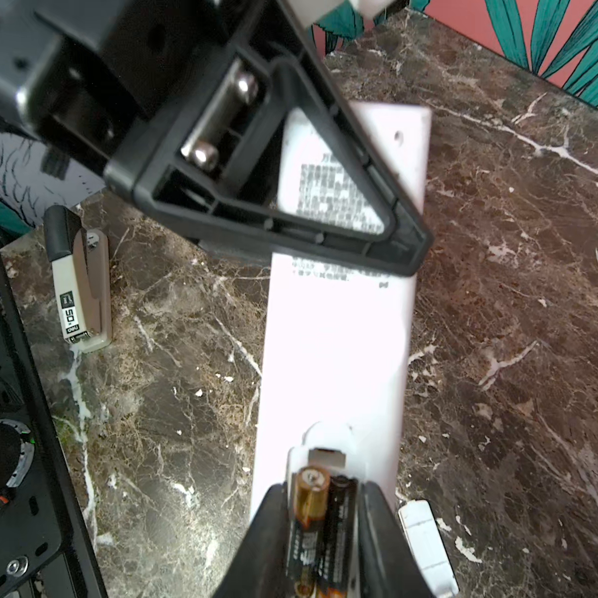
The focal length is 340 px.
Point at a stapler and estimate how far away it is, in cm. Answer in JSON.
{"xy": [76, 247], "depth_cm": 36.3}
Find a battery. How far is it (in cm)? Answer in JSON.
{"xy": [309, 503], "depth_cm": 10.1}
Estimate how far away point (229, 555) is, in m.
0.271
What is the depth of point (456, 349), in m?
0.320
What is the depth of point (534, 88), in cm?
45.2
